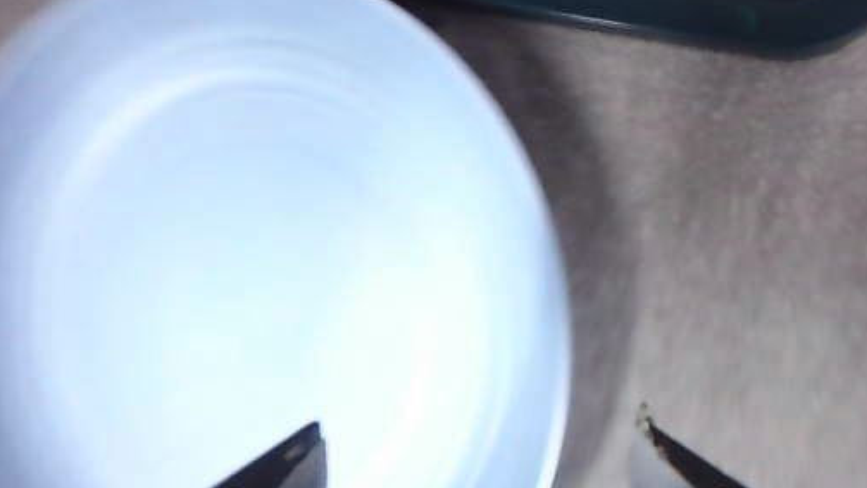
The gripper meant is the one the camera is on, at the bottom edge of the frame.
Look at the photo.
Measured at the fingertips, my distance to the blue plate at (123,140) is 17 centimeters.
